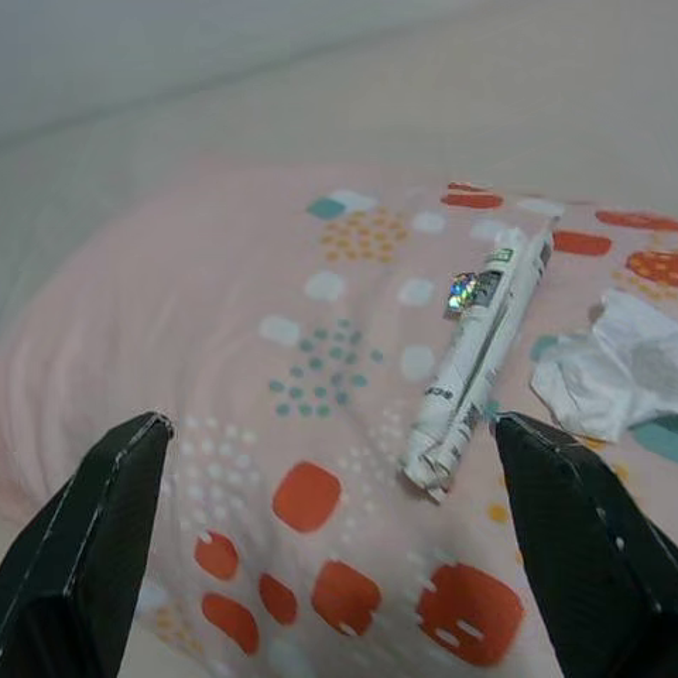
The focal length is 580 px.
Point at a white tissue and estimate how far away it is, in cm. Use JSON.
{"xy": [643, 366], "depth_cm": 22.6}
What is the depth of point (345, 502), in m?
0.259
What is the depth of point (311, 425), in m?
0.286
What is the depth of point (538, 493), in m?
0.095
